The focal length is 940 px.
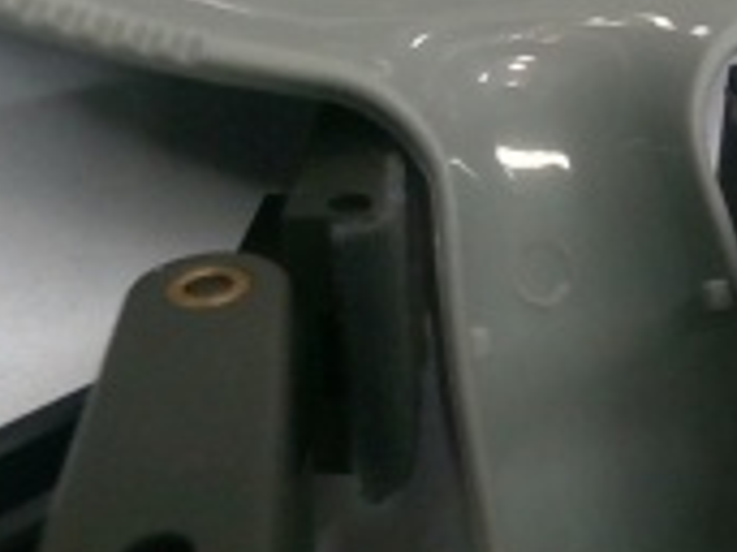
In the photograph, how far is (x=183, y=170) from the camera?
0.108 m

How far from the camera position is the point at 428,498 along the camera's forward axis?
10.4cm

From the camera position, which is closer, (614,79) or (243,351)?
(243,351)

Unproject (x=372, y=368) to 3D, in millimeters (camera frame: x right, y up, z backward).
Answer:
(1, -8, -84)

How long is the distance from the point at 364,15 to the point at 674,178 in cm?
3.8

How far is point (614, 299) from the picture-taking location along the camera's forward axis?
9.1cm

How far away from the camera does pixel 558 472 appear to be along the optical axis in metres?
0.086

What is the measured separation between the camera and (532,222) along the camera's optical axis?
0.094 metres

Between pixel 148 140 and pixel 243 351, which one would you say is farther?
pixel 148 140

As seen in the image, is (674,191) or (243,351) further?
(674,191)

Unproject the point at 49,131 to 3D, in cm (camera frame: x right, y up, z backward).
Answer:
(-3.4, 1.6, -10.6)

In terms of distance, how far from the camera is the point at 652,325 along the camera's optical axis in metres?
0.090

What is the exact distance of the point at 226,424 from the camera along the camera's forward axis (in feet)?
0.215

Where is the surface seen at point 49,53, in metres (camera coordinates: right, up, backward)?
(-0.034, 0.024, -0.108)

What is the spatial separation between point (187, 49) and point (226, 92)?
1.7 centimetres

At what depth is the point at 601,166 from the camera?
9.6cm

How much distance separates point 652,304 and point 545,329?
0.037ft

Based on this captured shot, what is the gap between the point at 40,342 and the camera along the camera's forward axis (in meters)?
0.103

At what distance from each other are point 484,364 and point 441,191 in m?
0.017

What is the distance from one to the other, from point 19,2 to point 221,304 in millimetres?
32
